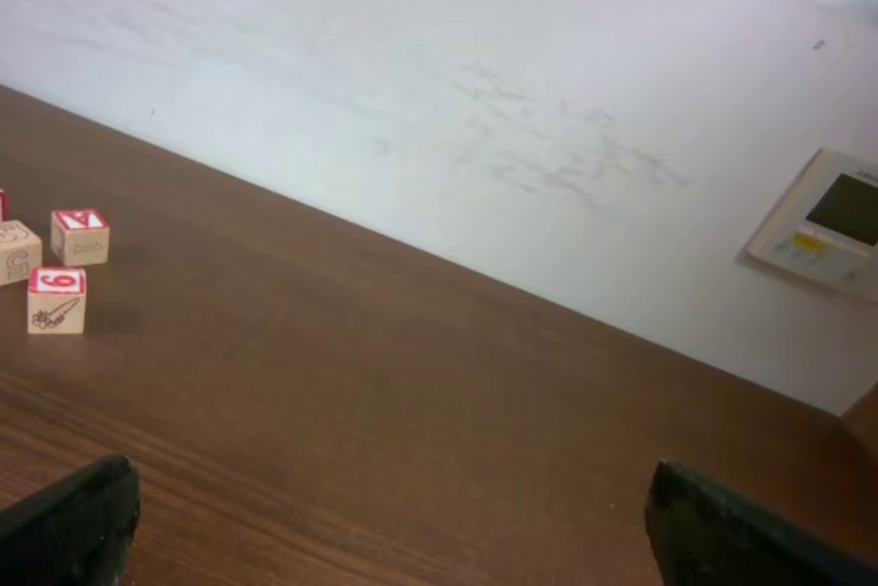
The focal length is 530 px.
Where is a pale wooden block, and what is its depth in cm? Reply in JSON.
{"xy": [2, 243], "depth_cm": 33.2}
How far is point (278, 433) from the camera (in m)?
0.320
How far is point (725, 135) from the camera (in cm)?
52.3
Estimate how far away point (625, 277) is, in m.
0.607
